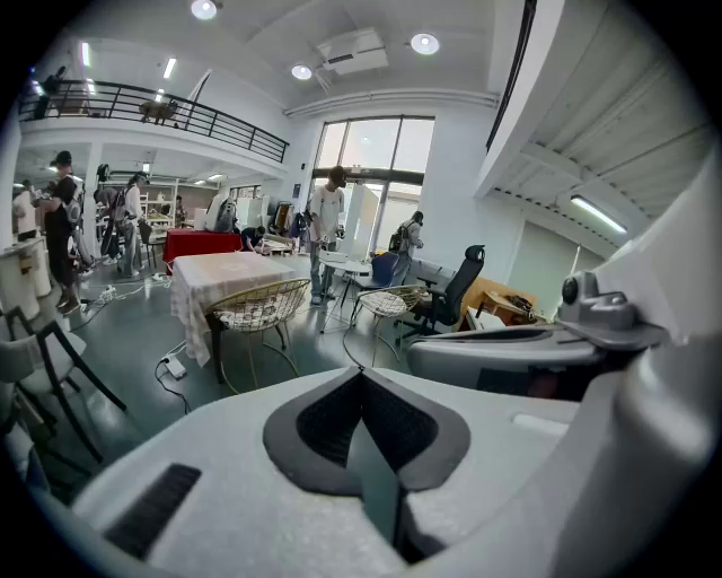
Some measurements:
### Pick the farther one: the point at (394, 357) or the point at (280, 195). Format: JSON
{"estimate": "point at (280, 195)"}

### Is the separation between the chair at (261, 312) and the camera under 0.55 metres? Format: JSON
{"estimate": false}

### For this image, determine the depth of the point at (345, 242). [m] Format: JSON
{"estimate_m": 3.54}

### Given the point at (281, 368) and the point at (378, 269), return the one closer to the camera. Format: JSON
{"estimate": "point at (281, 368)"}

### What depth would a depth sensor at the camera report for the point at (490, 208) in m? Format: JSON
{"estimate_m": 2.92}

